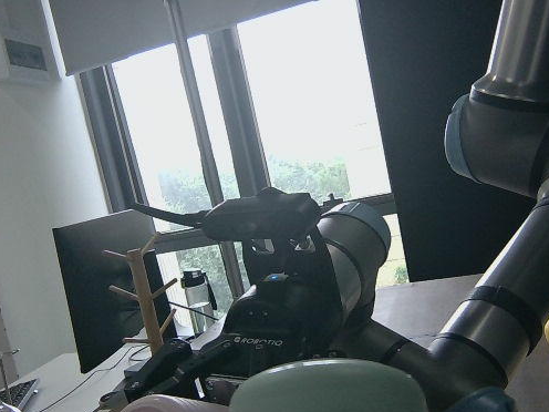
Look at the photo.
The point at (133,234): more than 0.82 m from the lens or not? (yes/no)
=> Yes.
Tell me the distance from the viewpoint to the point at (136,274). [m]
=> 0.86 m.
The point at (296,342) nearer to the lens than the point at (117,265)? (yes/no)
=> Yes.
Range to the point at (61,45)? [m]
=> 3.01 m.
Compute the depth of the point at (61,117) in camera coordinates. [m]
=> 3.02 m.
So how far away from us is the point at (104,23) in this picture? [m]
=> 2.93 m.
